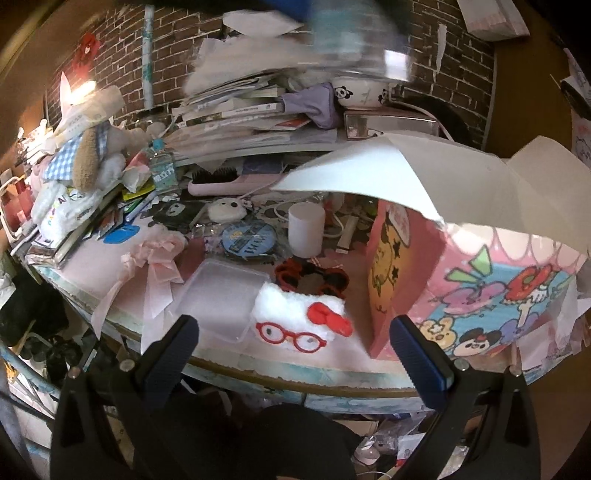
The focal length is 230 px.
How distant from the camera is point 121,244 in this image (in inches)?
10.70

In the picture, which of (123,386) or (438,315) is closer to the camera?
(123,386)

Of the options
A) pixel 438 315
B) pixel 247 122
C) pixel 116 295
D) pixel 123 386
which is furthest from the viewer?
pixel 247 122

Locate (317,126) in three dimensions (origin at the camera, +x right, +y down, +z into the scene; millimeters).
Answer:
(44, -242, 396)

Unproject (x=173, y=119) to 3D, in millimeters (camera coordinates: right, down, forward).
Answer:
(-314, -337, 453)

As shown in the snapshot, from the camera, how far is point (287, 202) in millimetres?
339

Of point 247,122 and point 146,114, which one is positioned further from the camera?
point 146,114

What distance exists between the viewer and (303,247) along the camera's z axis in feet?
0.820

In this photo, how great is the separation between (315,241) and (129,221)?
315 millimetres

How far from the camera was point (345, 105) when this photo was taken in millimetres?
342

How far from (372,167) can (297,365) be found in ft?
0.496

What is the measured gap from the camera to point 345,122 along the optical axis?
0.319m

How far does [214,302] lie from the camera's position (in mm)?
209

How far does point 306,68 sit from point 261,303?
1.657 feet

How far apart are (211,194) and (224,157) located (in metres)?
0.066

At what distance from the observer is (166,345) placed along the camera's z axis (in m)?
0.076

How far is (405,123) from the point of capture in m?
0.293

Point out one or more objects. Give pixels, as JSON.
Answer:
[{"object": "pink cartoon cardboard box", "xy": [491, 292]}]
